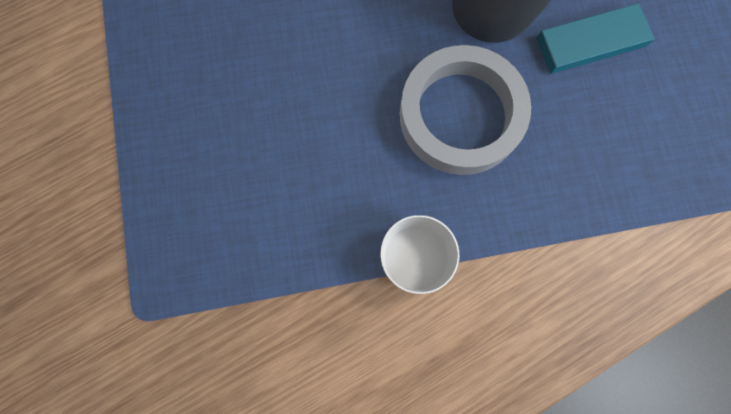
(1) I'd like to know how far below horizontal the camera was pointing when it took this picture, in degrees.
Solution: 79°
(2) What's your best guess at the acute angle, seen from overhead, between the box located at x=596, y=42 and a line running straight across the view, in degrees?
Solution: 17°
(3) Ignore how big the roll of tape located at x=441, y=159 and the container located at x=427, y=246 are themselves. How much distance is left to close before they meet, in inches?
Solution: 1.9 inches
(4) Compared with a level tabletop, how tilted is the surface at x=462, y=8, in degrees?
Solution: 83°
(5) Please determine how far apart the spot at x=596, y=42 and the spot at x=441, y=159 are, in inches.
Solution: 6.8 inches
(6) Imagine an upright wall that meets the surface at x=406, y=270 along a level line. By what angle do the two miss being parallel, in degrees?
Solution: 90°
